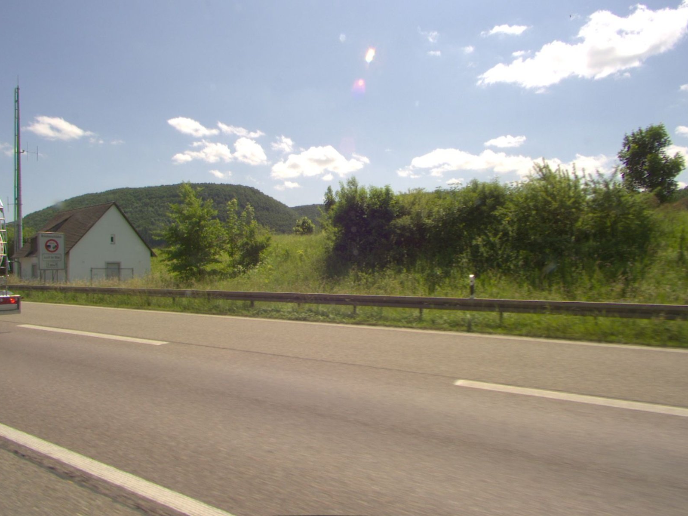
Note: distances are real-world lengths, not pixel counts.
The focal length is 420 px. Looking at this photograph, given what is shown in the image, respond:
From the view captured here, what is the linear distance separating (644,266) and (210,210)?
19.4m

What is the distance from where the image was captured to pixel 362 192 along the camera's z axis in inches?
764

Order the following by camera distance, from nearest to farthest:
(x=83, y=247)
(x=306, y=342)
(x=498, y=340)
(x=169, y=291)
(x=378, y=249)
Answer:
(x=306, y=342)
(x=498, y=340)
(x=169, y=291)
(x=378, y=249)
(x=83, y=247)

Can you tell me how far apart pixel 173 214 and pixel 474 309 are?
1847cm

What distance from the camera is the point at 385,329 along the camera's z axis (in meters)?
11.0

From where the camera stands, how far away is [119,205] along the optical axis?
3384 centimetres

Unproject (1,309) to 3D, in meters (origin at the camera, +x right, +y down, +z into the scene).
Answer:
(-8.34, 1.22, 9.78)

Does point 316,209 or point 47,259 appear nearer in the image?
point 47,259

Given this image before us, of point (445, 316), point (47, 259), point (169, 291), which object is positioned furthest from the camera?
point (47, 259)

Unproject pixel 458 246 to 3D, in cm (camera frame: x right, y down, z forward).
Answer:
(437, -41, 1660)

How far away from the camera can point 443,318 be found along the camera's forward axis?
11.1m

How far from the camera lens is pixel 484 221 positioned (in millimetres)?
16495

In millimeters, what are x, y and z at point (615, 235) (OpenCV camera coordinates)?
(9101, -720, 14777)

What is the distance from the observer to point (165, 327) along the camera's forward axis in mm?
10900

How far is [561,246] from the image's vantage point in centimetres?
1490

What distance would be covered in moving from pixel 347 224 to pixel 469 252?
5848 mm

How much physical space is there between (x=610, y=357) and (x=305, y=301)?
811 centimetres

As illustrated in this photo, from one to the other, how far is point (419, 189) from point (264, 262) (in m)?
9.46

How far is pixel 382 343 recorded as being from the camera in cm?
882

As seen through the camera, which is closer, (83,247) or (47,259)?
(47,259)

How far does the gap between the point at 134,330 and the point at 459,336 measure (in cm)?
797

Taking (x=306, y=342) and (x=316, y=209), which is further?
(x=316, y=209)

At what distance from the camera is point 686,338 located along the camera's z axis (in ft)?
28.5
